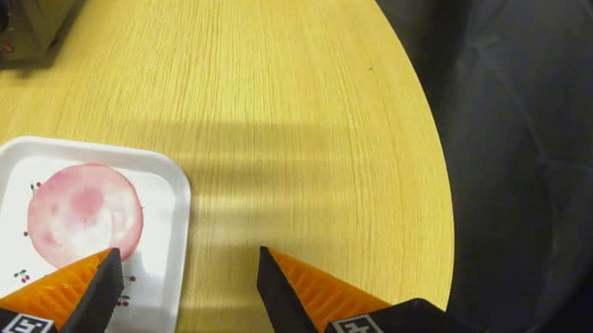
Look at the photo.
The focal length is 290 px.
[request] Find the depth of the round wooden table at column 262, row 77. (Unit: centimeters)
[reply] 22.4 centimeters
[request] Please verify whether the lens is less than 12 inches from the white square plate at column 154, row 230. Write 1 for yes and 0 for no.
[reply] 1
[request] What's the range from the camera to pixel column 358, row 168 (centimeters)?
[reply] 21.4 centimeters
